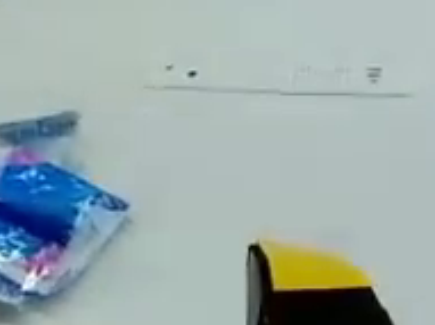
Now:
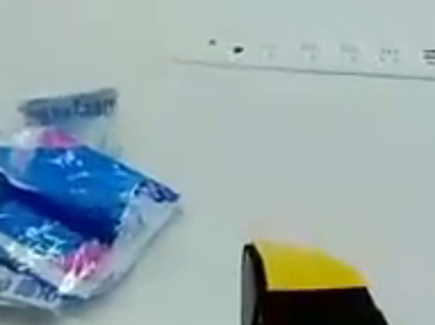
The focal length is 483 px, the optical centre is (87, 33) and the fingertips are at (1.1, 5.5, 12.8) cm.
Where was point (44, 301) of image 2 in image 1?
[9, 297]
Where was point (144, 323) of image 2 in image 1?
[108, 321]
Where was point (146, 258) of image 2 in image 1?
[100, 260]
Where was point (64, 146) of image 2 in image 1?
[29, 163]
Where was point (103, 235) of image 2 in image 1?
[60, 239]
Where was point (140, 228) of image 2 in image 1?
[92, 233]
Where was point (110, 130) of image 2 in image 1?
[71, 148]
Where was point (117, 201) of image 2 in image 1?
[72, 209]
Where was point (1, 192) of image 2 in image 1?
out of view
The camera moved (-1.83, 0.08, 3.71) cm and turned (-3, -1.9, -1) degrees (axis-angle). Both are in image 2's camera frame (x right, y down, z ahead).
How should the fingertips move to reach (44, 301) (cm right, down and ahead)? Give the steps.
In image 1: (9, 297)
Lens distortion: too large to triangulate
Depth by eye ≈ 25.9 cm
Right of the camera ≈ -2.6 cm
Down from the camera ≈ 16.2 cm
Offset = (right, down, depth) - fingertips = (-2.6, 16.2, 25.9) - (1.1, 5.5, 12.8) = (-3.7, 10.7, 13.1) cm
Would the fingertips close on that exact spot? no
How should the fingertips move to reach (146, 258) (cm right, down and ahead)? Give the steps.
In image 1: (100, 260)
Lens distortion: too large to triangulate
Depth by eye ≈ 29.0 cm
Right of the camera ≈ 3.9 cm
Down from the camera ≈ 14.7 cm
Offset = (right, down, depth) - fingertips = (3.9, 14.7, 29.0) - (1.1, 5.5, 12.8) = (2.8, 9.2, 16.2) cm
Would the fingertips close on that exact spot? no
